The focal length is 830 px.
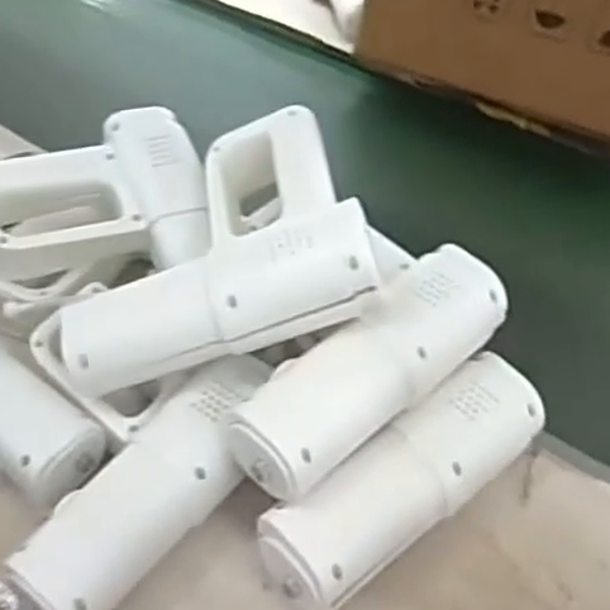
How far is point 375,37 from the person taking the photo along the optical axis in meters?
0.946

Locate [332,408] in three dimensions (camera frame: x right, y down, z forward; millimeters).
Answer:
(15, 61, 504)

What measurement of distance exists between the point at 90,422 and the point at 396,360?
205mm

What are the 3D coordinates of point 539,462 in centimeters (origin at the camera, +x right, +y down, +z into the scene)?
(16.2, 11.0, 61.6)

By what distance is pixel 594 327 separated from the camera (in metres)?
0.885

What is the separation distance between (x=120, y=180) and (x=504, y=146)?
50.7 centimetres

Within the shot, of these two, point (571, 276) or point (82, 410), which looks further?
point (571, 276)

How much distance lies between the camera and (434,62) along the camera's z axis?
0.913 m

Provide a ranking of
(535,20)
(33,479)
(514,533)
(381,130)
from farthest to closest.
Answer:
(381,130) > (535,20) > (514,533) > (33,479)

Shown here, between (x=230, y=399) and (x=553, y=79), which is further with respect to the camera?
(x=553, y=79)

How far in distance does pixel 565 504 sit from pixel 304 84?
59.5 centimetres

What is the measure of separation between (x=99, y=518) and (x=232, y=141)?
295mm

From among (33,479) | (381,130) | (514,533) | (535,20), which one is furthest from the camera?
(381,130)

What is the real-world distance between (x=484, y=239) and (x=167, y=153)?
0.408 metres

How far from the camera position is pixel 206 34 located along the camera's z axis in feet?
3.589

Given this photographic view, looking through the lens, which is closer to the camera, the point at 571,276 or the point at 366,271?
the point at 366,271

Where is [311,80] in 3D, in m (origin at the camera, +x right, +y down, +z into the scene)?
(0.006, -0.270, 1.003)

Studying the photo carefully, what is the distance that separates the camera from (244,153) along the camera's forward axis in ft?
2.074

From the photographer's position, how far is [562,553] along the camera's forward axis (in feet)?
1.856

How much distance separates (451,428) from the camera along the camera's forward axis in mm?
556

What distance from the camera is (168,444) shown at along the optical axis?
525mm

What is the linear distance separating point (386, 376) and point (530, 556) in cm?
15.3

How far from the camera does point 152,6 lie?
113.5cm
